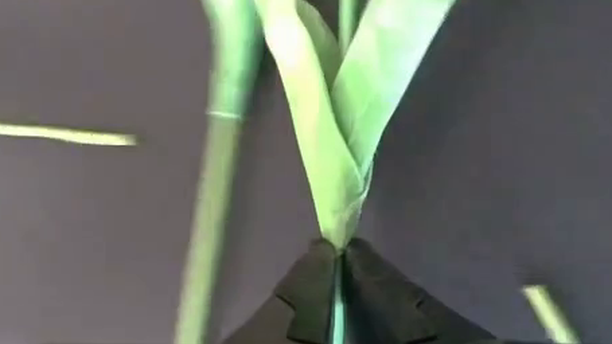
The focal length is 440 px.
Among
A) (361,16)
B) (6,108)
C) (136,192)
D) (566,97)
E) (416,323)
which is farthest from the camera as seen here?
(6,108)

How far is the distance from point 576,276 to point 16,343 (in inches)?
8.61

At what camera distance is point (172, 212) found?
0.165 meters

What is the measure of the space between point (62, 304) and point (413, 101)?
0.163 meters

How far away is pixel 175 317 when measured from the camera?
15.9 centimetres

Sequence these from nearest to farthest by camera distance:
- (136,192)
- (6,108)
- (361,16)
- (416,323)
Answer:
(416,323) → (361,16) → (136,192) → (6,108)

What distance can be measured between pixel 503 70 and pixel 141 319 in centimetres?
15.3

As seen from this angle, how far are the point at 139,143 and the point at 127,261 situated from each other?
47 mm

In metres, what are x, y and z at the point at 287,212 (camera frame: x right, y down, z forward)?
(-0.006, 0.014, 0.148)

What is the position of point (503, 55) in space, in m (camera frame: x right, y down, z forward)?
(0.058, -0.034, 0.129)

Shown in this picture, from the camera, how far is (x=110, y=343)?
16.9 cm

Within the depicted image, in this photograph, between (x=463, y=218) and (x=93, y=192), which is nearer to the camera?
(x=463, y=218)

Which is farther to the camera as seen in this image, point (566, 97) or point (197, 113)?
point (197, 113)

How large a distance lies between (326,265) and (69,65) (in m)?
0.166

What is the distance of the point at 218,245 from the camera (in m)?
0.156

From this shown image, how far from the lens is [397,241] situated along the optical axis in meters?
0.134

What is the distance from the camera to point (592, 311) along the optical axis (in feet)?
0.372

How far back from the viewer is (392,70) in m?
0.128

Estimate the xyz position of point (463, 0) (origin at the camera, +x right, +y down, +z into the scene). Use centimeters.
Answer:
(4.8, -5.2, 13.4)

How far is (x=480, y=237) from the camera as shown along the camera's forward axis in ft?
0.411

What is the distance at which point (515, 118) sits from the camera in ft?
0.412

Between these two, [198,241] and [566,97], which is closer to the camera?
[566,97]

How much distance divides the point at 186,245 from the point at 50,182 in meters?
0.078
